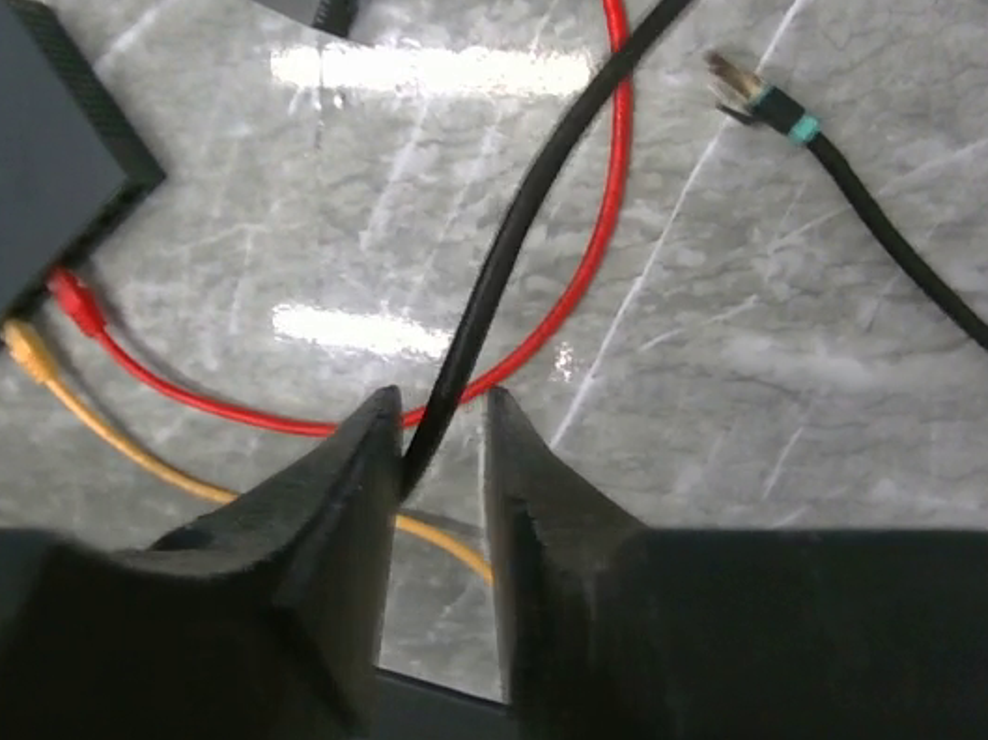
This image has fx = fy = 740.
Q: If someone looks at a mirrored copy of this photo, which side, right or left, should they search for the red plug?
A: right
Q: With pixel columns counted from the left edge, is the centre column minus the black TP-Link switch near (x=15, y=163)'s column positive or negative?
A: positive
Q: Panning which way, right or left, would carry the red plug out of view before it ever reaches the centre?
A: right
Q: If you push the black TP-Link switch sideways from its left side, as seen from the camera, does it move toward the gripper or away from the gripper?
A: toward the gripper
